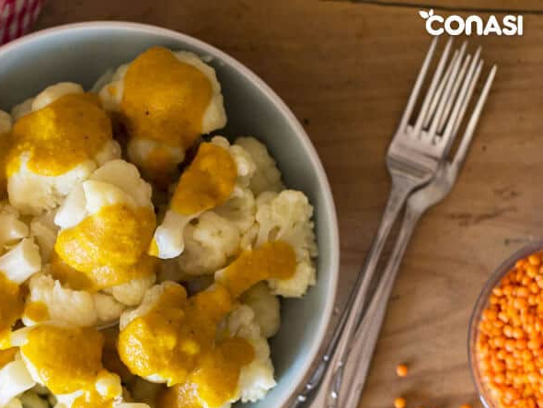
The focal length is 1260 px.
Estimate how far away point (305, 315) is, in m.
0.529
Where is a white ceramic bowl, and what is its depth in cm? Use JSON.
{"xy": [86, 66], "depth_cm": 54.2}
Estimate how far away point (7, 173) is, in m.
0.503
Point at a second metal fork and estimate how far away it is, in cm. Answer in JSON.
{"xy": [405, 177], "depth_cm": 55.9}
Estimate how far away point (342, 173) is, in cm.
56.4
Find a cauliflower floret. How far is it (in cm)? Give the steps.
Location: (102, 196)
Opposite edges: (100, 169), (130, 305)
Size in the image = sqrt((130 - 100)^2 + (305 - 169)^2) = 139 px
Actual size: about 5.4 cm
Depth = focal length * actual size / size in the image = 1260 * 5.4 / 139 = 48.9 cm
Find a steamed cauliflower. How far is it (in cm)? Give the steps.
Location: (162, 109)
Opposite edges: (161, 181), (163, 48)
Size in the image = sqrt((163 - 161)^2 + (181 - 48)^2) = 133 px
Actual size: about 5.4 cm
Depth = focal length * actual size / size in the image = 1260 * 5.4 / 133 = 51.2 cm
